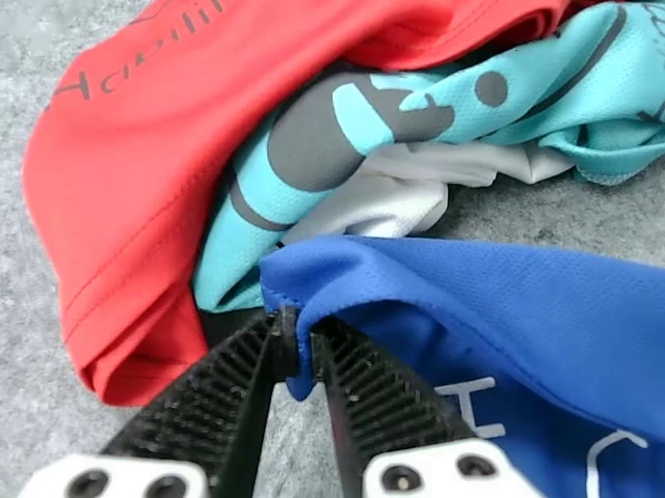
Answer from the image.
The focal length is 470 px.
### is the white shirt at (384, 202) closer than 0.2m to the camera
yes

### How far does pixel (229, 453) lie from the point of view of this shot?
about 0.080m

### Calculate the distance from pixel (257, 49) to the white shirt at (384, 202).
about 0.056m

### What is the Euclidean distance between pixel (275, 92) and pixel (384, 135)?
about 0.031m

